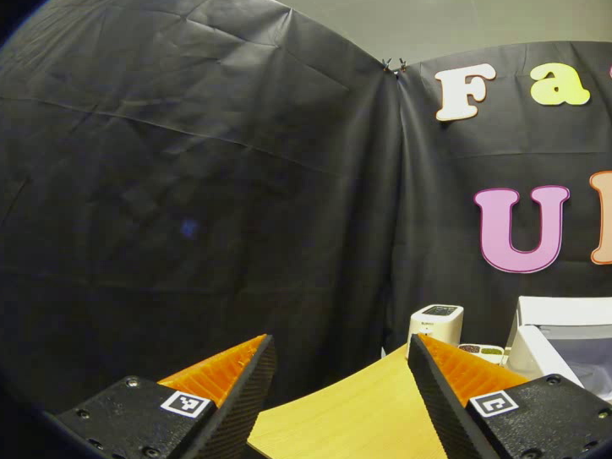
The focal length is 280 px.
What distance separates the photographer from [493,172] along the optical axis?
710 mm

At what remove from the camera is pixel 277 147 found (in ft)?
2.15

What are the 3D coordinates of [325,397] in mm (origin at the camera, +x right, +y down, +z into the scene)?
(26, 400, 463)

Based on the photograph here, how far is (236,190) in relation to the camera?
1.928ft

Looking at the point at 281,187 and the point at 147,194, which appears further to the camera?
the point at 281,187

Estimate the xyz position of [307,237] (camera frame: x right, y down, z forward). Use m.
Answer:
(0.003, 0.023, 0.708)

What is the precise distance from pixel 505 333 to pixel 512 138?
0.74 m

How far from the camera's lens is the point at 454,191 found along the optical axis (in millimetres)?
821

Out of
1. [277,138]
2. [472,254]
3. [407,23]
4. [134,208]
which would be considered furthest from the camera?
[407,23]

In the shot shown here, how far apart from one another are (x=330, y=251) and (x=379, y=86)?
830 mm

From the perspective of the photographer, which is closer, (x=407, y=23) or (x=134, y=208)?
(x=134, y=208)

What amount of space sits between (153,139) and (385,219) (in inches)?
30.09

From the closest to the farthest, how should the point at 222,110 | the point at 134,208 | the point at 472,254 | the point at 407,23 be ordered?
the point at 134,208 < the point at 222,110 < the point at 472,254 < the point at 407,23

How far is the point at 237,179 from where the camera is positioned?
0.59m

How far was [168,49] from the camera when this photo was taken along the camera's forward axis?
45.6 cm

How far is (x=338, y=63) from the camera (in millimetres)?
820

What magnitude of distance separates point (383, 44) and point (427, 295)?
1462 mm

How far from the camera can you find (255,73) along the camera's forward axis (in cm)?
60.9

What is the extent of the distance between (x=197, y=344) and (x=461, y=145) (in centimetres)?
105.7

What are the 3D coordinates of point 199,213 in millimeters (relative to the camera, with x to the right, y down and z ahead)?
(-226, -36, 538)

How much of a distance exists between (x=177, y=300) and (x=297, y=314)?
316mm

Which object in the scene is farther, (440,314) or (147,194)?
(440,314)

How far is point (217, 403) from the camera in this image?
0.252ft
